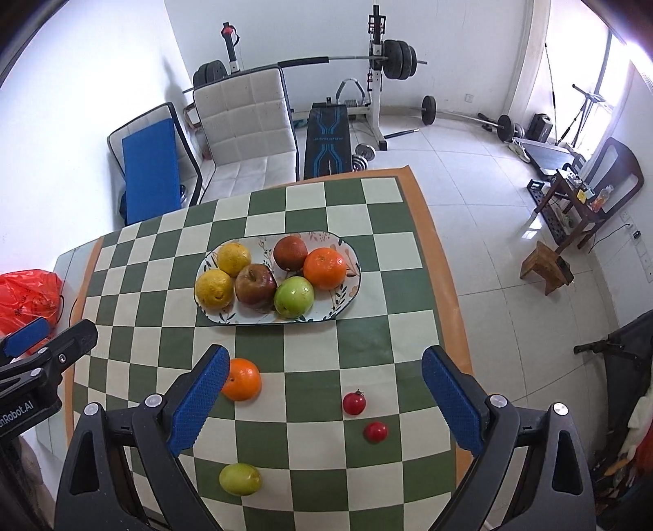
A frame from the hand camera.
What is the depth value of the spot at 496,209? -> roughly 132.4 cm
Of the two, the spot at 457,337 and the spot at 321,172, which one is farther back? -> the spot at 321,172
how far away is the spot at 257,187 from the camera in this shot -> roughly 93.2 cm
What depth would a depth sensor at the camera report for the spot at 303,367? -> roughly 34.0 cm
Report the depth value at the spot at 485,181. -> roughly 144.9 cm
